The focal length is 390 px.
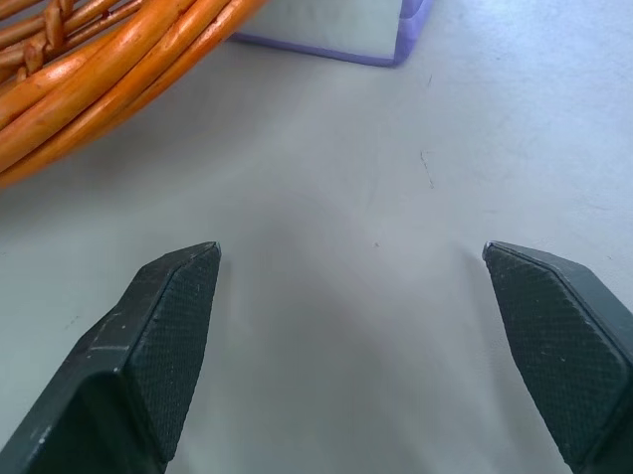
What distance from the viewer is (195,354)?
8.0 cm

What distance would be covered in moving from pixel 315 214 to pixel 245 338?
4.1cm

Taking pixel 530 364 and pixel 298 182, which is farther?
pixel 298 182

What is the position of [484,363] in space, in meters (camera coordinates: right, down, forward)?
(0.042, 0.032, 0.097)

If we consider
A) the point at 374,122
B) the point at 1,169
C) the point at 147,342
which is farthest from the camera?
the point at 374,122

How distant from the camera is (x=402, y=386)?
9.6cm

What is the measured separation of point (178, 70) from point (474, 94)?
98 millimetres

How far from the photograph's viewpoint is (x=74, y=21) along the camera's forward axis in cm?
13.0

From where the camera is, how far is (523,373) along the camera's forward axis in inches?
3.17

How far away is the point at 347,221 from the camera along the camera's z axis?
0.117 metres

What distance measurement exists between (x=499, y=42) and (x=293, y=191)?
0.324 ft

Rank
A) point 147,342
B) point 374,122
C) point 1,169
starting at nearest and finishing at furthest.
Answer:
point 147,342, point 1,169, point 374,122

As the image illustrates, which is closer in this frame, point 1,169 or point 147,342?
point 147,342

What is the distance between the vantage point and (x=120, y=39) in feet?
0.291

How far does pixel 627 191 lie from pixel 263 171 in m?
0.111

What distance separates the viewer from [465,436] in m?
0.090

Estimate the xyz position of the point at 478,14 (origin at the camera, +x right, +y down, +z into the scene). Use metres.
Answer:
(0.063, -0.088, 0.152)

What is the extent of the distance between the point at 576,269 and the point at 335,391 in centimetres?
5.9

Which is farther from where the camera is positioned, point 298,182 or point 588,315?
point 298,182

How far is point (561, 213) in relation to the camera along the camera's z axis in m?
0.114

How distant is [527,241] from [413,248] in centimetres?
3.3

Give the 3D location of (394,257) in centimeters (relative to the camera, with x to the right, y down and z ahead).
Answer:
(2.2, 0.6, 11.2)

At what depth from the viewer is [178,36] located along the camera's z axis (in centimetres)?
9.1
